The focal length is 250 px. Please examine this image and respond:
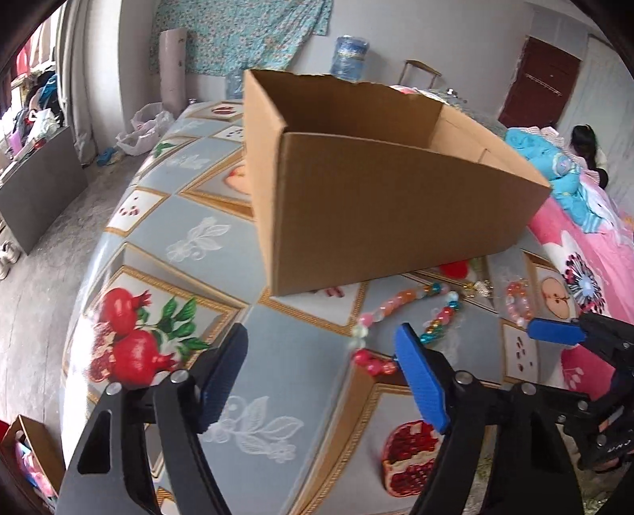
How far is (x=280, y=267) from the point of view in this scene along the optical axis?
0.14 metres

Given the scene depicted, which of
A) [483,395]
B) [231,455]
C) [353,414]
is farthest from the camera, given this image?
[353,414]

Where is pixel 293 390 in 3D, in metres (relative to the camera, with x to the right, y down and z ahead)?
(-0.014, 0.078, 0.130)

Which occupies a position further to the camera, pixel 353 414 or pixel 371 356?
pixel 371 356

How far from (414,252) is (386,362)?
0.277ft

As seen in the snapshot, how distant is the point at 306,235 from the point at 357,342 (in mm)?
81

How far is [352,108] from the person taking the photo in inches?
12.10

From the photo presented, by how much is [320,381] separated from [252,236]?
0.418 feet

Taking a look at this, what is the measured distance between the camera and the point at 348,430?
0.12 meters

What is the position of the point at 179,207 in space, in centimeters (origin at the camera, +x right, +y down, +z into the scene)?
(-13.4, -5.0, 21.0)

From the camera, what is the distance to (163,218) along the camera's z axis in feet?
0.65

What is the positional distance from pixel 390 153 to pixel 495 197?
0.12 m

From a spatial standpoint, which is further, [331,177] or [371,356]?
[371,356]

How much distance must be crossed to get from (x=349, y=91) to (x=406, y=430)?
377 mm

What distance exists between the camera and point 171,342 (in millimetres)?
132

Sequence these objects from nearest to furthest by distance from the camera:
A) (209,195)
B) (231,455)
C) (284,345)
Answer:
(231,455) → (284,345) → (209,195)

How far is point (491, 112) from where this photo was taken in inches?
79.98

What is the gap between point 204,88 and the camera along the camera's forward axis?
1464mm

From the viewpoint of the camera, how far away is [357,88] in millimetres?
283

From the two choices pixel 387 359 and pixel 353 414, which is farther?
pixel 387 359

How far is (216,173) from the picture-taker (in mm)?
256

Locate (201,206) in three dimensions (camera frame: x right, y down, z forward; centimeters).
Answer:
(-11.2, -5.1, 21.6)

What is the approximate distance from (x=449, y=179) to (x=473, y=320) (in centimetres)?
13.2
